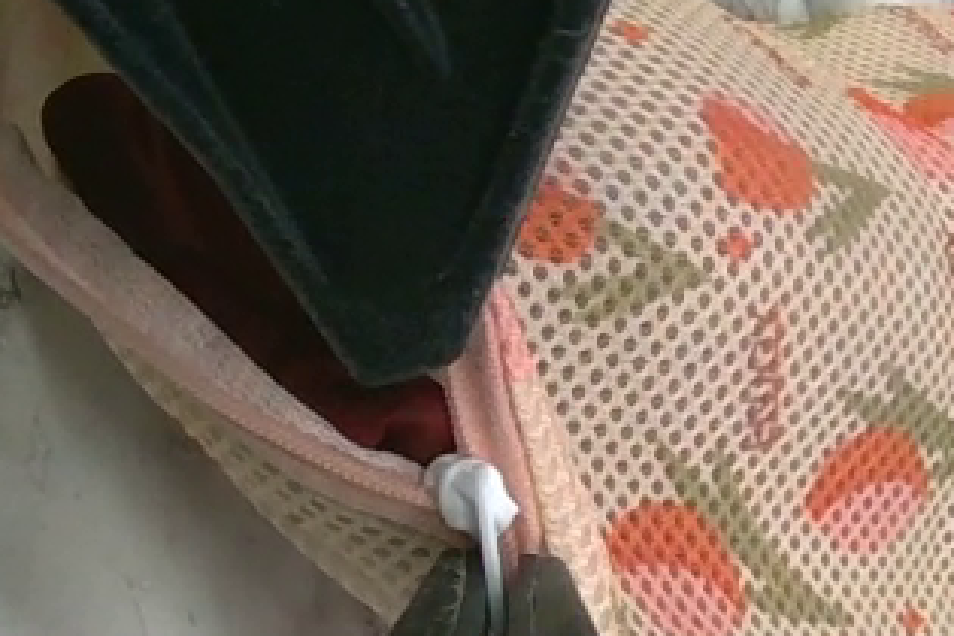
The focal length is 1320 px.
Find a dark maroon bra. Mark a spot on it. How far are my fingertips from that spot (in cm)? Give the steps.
Where the fingertips would meet: pixel (500, 580), depth ~ 14.9 cm
Dark maroon bra: pixel (177, 216), depth ~ 15.9 cm
Forward = object depth - fingertip depth = 15.9 - 14.9 = 1.0 cm
Right of the fingertips ~ -4.0 cm
Down from the fingertips ~ -4.3 cm
Distance = sqrt(forward**2 + right**2 + down**2) = sqrt(1.0**2 + (-4.0)**2 + (-4.3)**2) = 6.0 cm
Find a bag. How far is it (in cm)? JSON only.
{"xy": [904, 377], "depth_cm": 21.2}
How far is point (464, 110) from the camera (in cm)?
11.5
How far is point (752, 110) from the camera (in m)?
0.20
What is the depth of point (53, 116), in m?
0.16
